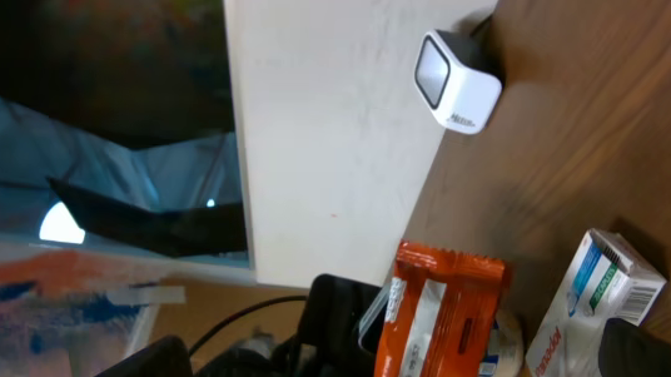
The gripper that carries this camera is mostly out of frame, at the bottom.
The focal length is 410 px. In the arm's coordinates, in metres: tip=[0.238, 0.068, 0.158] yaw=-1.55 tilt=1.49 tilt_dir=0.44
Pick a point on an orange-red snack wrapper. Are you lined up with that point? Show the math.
Orange-red snack wrapper: at (448, 283)
Spot straight below the gripper: right of the image
Offset right in the image ≈ -0.051 m
Offset up in the image ≈ 0.055 m
Image right, in the arm's axes = (cos(yaw), sin(yaw)) = (cos(-1.55), sin(-1.55)) = (0.021, -1.000)
Image up, in the arm's axes = (-sin(yaw), cos(yaw)) = (1.000, 0.021)
Move = offset right × image right + offset up × image up = -0.051 × (0.021, -1.000) + 0.055 × (1.000, 0.021) = (0.054, 0.052) m
Target = tip + move = (0.238, 0.068) + (0.054, 0.052) = (0.292, 0.120) m
Distance to move = √(0.054² + 0.052²) = 0.075 m
Lined up (within 0.02 m)? 0.075 ≥ 0.02, so no
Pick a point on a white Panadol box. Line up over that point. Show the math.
White Panadol box: at (610, 287)
Spot straight below the gripper: right of the image
Offset right in the image ≈ -0.082 m
Offset up in the image ≈ 0.085 m
Image right, in the arm's axes = (cos(yaw), sin(yaw)) = (cos(-1.55), sin(-1.55)) = (0.021, -1.000)
Image up, in the arm's axes = (-sin(yaw), cos(yaw)) = (1.000, 0.021)
Move = offset right × image right + offset up × image up = -0.082 × (0.021, -1.000) + 0.085 × (1.000, 0.021) = (0.083, 0.084) m
Target = tip + move = (0.238, 0.068) + (0.083, 0.084) = (0.321, 0.152) m
Distance to move = √(0.083² + 0.084²) = 0.118 m
Lined up already (within 0.02 m)? 0.118 ≥ 0.02, so no
